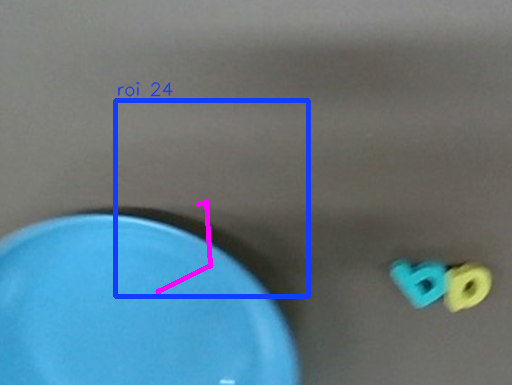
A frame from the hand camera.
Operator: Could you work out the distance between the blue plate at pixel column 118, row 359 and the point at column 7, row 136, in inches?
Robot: About 5.7 inches apart.
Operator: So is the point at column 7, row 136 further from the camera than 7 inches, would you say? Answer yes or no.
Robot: Yes.
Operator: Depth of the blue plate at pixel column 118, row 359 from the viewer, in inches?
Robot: That's 15.7 inches.
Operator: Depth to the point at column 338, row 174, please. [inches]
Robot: Approximately 13.6 inches.
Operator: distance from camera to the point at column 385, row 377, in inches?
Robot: I'd estimate 15.3 inches.
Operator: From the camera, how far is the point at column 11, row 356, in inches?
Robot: It's 15.7 inches away.
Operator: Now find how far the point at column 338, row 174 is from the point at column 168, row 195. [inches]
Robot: It comes to 3.7 inches.
